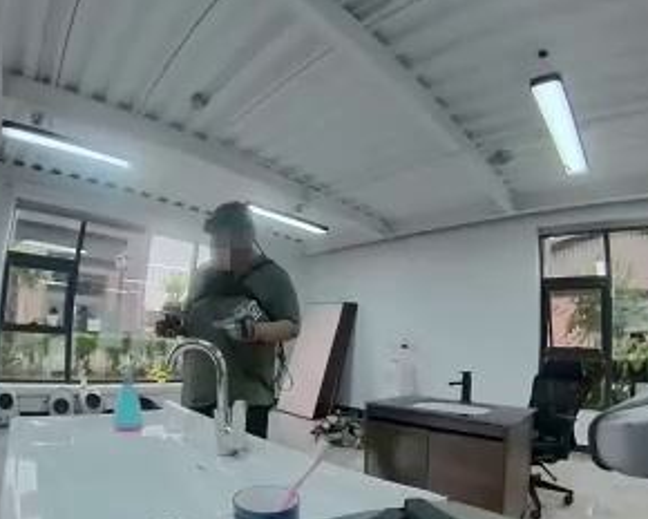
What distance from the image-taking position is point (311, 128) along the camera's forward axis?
2.948 metres

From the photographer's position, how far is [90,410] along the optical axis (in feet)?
11.333

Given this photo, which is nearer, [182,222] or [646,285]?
[646,285]

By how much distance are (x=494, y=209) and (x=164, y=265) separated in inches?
174.58

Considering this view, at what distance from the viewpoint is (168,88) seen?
2.531m

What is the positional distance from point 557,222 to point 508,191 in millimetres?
705

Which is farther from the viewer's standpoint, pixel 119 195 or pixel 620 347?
pixel 119 195

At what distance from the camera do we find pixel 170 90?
254.8 centimetres

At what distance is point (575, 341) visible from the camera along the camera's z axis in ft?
9.751

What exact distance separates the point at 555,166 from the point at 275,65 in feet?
8.291

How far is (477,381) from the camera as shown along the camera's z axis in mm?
3528

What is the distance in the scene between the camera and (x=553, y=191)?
3153mm

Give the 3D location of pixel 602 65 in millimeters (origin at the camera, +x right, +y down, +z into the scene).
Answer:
(1601, -1326, 1609)

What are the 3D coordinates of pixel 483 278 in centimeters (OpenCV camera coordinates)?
(192.0, 17.3, 380.8)

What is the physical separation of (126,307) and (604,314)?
231.75 inches

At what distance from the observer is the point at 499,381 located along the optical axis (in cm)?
335.2

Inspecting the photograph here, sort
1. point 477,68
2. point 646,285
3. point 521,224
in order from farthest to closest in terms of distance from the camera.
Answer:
point 521,224 > point 646,285 > point 477,68

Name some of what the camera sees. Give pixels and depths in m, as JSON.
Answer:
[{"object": "cup", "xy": [267, 511], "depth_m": 0.311}]
